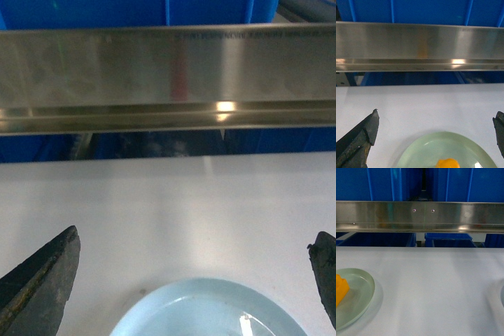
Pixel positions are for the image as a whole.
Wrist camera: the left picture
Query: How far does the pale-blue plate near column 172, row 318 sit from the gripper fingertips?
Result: approximately 0.176 m
